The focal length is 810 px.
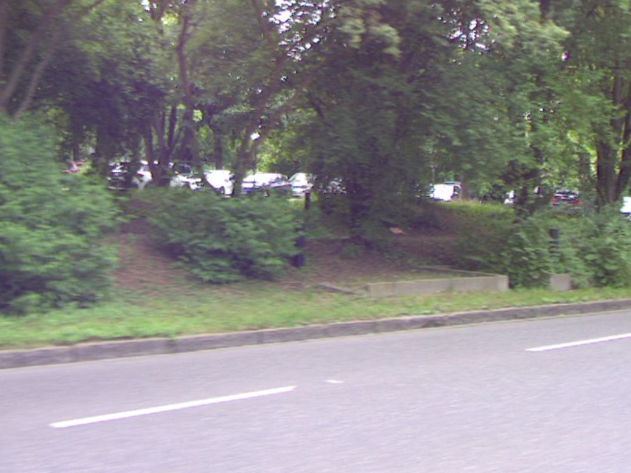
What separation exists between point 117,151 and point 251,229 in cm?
887

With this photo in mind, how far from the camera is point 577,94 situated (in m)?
14.6

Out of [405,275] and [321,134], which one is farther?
[321,134]

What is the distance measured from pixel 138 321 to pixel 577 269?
10084 mm

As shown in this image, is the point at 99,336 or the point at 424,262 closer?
the point at 99,336

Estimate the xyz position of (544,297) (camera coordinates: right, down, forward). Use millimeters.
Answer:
(3346, 861, 13299)

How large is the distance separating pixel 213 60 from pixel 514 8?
5590mm

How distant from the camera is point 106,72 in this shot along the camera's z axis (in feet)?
58.7

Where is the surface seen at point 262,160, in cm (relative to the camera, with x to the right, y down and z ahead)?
(-427, -583, 6535)

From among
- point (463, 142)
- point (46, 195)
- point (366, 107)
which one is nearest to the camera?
point (46, 195)

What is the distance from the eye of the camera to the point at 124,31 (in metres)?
18.2

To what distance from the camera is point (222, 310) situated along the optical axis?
33.3ft

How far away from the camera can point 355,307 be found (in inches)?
427

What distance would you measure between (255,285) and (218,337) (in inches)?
143

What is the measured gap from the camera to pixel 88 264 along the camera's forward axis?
10.4 meters

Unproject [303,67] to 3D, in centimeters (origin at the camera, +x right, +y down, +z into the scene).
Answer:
(-26, -325, 1642)

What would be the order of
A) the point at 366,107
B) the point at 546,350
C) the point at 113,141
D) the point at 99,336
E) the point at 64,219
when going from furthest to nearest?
the point at 113,141 → the point at 366,107 → the point at 64,219 → the point at 546,350 → the point at 99,336

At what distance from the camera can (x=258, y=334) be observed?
31.2 feet

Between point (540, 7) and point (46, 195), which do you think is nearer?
point (46, 195)

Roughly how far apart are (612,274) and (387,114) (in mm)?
5592

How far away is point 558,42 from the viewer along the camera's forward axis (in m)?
15.8

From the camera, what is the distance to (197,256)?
42.5ft

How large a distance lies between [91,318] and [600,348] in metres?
5.40
